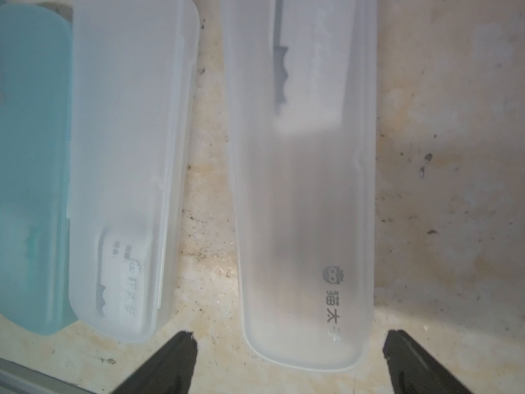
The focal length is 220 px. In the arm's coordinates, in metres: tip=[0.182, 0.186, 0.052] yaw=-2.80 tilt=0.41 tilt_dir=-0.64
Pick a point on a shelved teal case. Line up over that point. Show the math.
Shelved teal case: pixel (29, 36)
Spot straight below the gripper: (305, 295)
Gap right in the picture ≈ -0.172 m
Gap up in the picture ≈ 0.140 m
Picture right, in the arm's axes = (cos(yaw), sin(yaw)) = (cos(-2.80), sin(-2.80)) = (-0.942, -0.335)
Picture up, in the arm's axes = (-sin(yaw), cos(yaw)) = (0.335, -0.942)
Move = gap right × picture right + gap up × picture up = -0.172 × (-0.942, -0.335) + 0.140 × (0.335, -0.942) = (0.209, -0.074) m
Target = tip + move = (0.182, 0.186) + (0.209, -0.074) = (0.391, 0.112) m
Length of the move = √(0.209² + (-0.074)²) = 0.222 m
Lined up before the move (within 0.02 m)? 0.222 ≥ 0.02, so no
